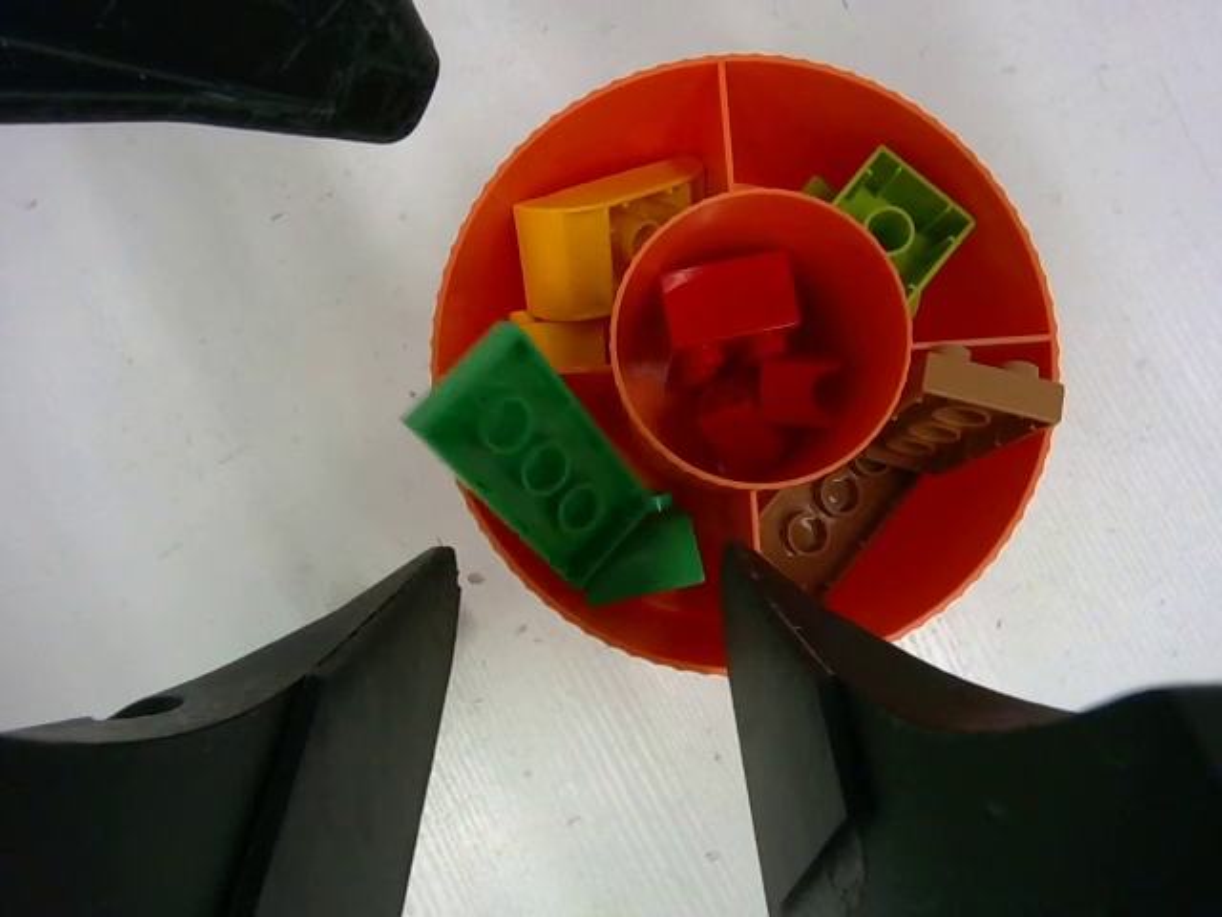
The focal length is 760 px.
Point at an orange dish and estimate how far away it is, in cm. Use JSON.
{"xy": [459, 249], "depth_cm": 18.1}
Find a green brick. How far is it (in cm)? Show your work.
Position in the image: (537, 459)
Opposite edges: (490, 504), (583, 411)
Size in the image = sqrt((583 - 490)**2 + (504 - 411)**2) = 132 px
True size ~ 2.9 cm
Distance = focal length * true size / size in the image = 760 * 2.9 / 132 = 16.7 cm
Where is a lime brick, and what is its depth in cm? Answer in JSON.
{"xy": [898, 218], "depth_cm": 19.1}
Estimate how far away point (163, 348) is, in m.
0.279
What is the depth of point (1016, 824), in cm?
4.6
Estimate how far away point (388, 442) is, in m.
0.275
